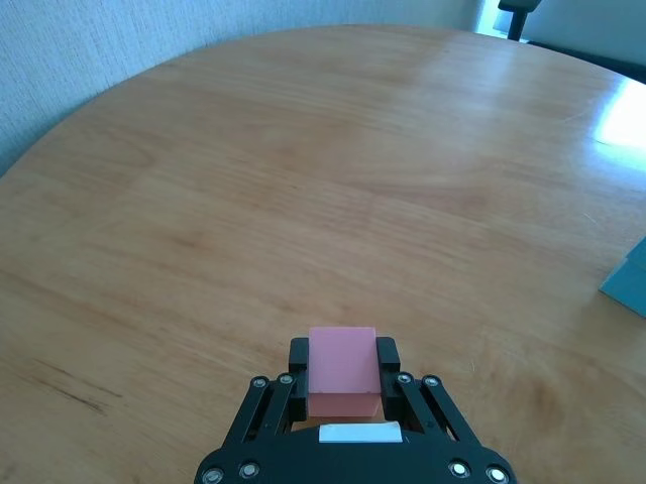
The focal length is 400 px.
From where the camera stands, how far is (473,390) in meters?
0.190

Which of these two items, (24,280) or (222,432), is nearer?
(222,432)

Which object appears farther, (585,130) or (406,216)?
(585,130)

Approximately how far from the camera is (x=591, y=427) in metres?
0.179

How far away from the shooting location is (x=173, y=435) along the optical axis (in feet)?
0.579

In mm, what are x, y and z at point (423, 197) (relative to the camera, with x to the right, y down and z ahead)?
(74, -34, 278)

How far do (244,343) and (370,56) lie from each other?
0.343 metres

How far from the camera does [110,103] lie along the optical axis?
35.9cm

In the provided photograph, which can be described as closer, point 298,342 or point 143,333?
point 298,342

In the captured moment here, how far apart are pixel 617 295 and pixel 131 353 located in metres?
0.266

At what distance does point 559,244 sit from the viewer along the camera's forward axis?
250 mm

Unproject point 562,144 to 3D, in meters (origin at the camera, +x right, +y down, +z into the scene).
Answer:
(0.198, -0.082, 0.319)

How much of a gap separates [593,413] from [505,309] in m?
0.062

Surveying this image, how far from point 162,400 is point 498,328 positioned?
0.574 feet

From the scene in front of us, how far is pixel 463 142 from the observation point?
321mm

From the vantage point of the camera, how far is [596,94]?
370mm

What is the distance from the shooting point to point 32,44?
311 millimetres

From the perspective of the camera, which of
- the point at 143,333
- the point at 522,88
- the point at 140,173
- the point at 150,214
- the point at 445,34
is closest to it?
the point at 143,333

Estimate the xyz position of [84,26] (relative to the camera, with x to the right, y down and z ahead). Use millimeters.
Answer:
(-200, -188, 335)

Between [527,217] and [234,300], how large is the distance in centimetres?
20.0

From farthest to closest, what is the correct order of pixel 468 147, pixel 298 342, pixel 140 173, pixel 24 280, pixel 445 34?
pixel 445 34 → pixel 468 147 → pixel 140 173 → pixel 24 280 → pixel 298 342

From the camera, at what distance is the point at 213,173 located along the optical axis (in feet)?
0.967

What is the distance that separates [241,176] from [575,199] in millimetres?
240
